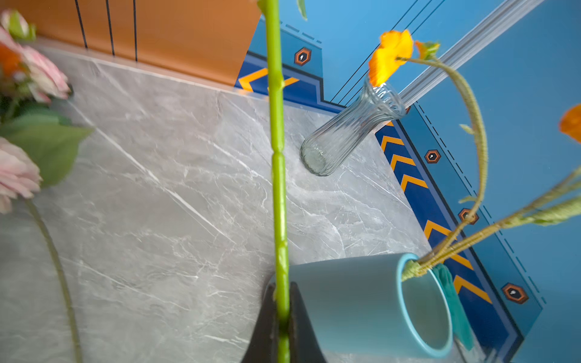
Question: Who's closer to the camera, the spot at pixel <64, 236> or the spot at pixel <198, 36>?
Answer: spot at pixel <64, 236>

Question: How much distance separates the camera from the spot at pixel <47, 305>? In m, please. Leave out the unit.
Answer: 0.206

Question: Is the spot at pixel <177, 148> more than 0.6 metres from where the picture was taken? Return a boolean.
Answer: False

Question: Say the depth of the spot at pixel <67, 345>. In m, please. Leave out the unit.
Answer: 0.201

